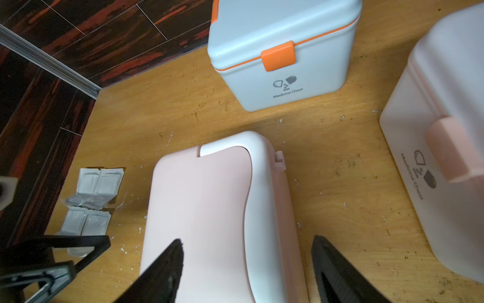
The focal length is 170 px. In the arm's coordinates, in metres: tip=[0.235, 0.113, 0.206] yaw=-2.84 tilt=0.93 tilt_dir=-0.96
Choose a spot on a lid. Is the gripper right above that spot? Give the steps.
Lid: at (252, 25)
Going straight down, the gripper lands at: (271, 241)
Gap right in the picture ≈ -0.010 m
Gap up in the picture ≈ 0.251 m
Picture right, in the arm's axes = (cos(yaw), sin(yaw)) = (cos(-2.84), sin(-2.84)) = (-0.955, -0.297)
Picture up, in the arm's axes = (-sin(yaw), cos(yaw)) = (0.297, -0.955)
Move = gap right * picture right + gap up * picture up = -0.010 * (-0.955, -0.297) + 0.251 * (0.297, -0.955) = (0.084, -0.237) m
New position = tip + move = (0.235, 0.113) + (0.084, -0.237) = (0.319, -0.124) m
Length of the move = sqrt(0.084^2 + (-0.237)^2) = 0.251 m
Lined up (within 0.02 m)? 0.251 >= 0.02, so no
